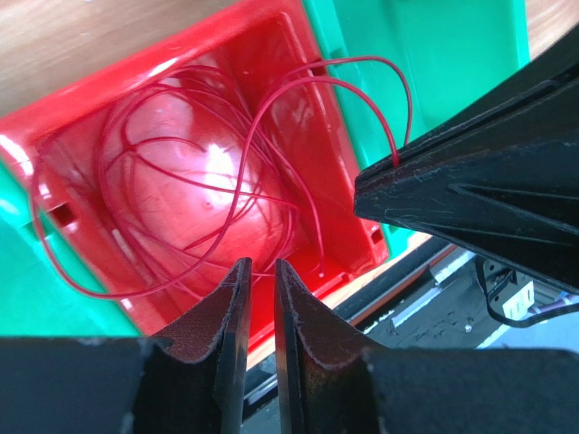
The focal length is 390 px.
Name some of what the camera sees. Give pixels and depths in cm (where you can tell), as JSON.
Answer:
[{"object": "red bin", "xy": [325, 127], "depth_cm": 17.6}, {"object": "thin red cable", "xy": [174, 172]}]

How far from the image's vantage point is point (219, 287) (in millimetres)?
111

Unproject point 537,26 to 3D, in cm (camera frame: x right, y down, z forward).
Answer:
(20.2, -15.6, 33.3)

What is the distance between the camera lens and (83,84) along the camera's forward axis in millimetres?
122

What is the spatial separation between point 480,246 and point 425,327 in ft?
0.840

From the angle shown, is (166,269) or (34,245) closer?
(34,245)

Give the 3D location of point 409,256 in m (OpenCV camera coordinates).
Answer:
(0.103, 0.034, 0.344)

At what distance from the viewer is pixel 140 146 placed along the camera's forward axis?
0.208 meters

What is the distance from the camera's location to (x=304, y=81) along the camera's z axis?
160 millimetres

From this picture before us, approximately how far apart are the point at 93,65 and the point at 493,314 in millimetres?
408

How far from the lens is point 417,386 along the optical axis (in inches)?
1.23

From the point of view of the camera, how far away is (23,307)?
0.201 meters

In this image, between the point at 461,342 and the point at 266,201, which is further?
the point at 461,342

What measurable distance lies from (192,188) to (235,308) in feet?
0.482

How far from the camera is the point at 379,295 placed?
13.42 inches

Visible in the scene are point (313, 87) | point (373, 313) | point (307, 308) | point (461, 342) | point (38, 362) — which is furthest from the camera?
point (461, 342)

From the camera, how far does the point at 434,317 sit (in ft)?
1.216
